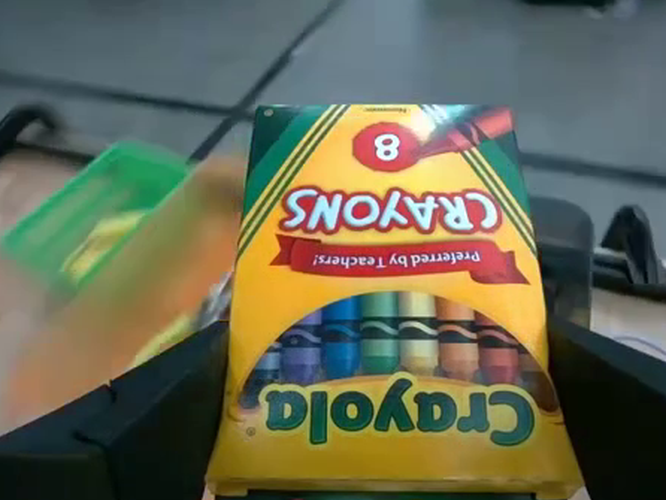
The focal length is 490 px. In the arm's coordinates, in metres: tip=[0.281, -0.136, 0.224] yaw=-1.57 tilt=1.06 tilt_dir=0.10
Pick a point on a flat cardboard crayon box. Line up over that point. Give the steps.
Flat cardboard crayon box: at (384, 297)
Spot straight below the gripper: (397, 347)
Offset right in the picture ≈ -0.001 m
Offset up in the picture ≈ 0.003 m
Picture right, in the arm's axes = (cos(yaw), sin(yaw)) = (cos(-1.57), sin(-1.57)) = (0.001, -1.000)
Picture up, in the arm's axes = (-sin(yaw), cos(yaw)) = (1.000, 0.001)
Move = offset right × picture right + offset up × picture up = -0.001 × (0.001, -1.000) + 0.003 × (1.000, 0.001) = (0.003, 0.001) m
Target = tip + move = (0.281, -0.136) + (0.003, 0.001) = (0.284, -0.135) m
Length of the move = √(0.003² + 0.001²) = 0.003 m
Lined up before the move (within 0.02 m)? 0.003 < 0.02, so yes
